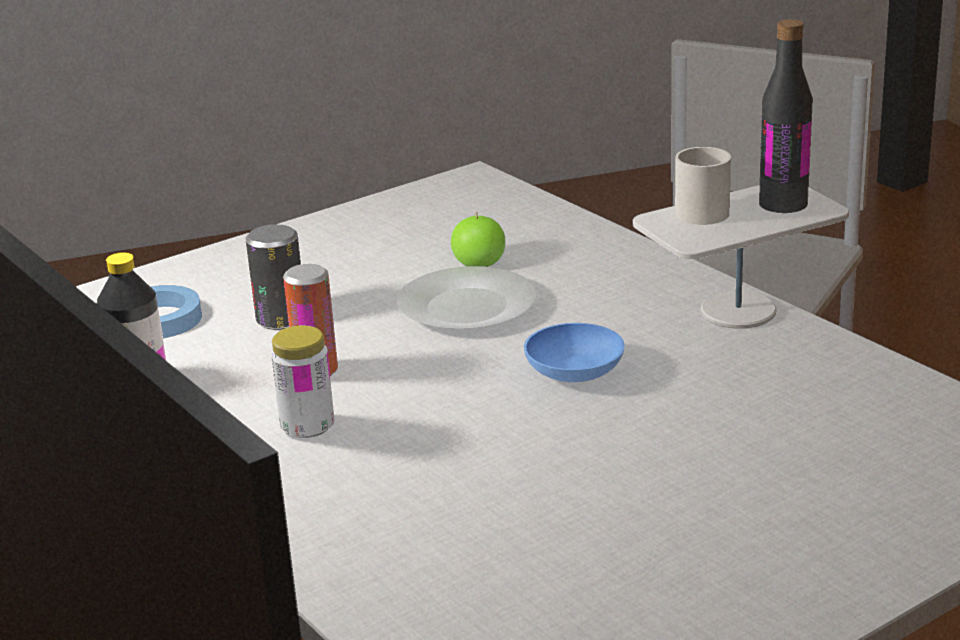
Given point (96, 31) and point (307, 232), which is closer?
point (307, 232)

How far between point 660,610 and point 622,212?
127.17 inches

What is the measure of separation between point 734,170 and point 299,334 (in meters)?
1.775

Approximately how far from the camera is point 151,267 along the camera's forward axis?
223.4cm

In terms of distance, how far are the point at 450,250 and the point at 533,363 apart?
0.410 metres

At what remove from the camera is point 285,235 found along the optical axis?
2005 millimetres

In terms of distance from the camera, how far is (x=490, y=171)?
249.3 cm

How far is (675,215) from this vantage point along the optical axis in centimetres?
197.0

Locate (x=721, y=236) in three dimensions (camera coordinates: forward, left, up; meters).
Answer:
(1.908, -0.289, 0.100)

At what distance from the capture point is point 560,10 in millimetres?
4662

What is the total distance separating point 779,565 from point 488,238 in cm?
74.3

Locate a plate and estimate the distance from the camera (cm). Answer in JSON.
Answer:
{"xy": [466, 297], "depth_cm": 209.0}

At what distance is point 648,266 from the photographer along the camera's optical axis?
215.7 centimetres

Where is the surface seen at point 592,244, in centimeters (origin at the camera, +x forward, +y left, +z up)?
(222.9, -15.7, 10.5)

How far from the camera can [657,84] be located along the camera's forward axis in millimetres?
4855

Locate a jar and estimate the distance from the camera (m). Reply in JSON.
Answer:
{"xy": [302, 381], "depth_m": 1.760}

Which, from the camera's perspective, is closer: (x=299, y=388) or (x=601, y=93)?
(x=299, y=388)

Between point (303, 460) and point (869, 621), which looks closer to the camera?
point (869, 621)

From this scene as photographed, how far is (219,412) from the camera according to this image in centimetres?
100.3
